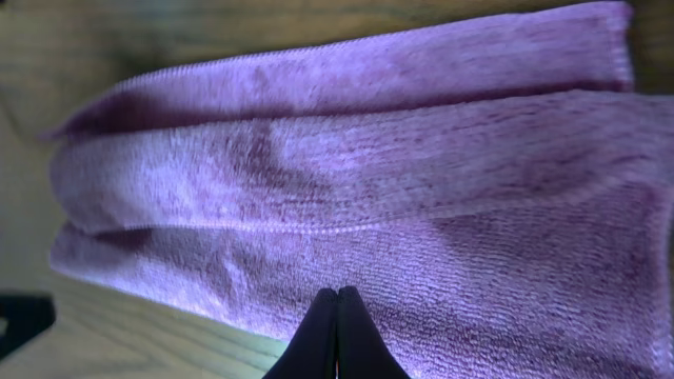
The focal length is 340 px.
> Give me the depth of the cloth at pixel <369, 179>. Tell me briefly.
The camera is separated from the cloth at pixel <369, 179> by 13.6 centimeters.
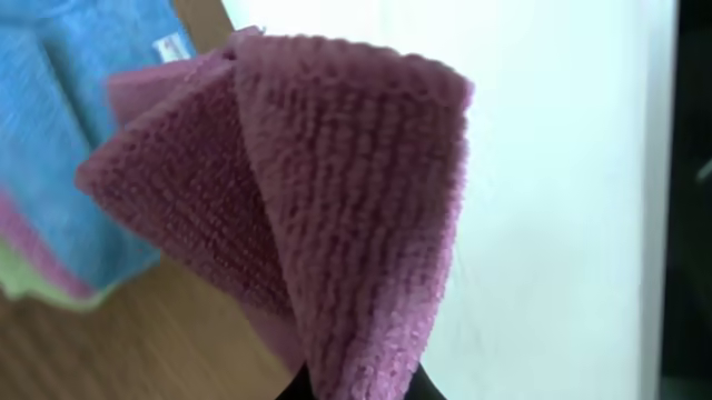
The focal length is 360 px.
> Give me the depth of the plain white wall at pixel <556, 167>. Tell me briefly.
The camera is separated from the plain white wall at pixel <556, 167> by 37.3 centimeters.
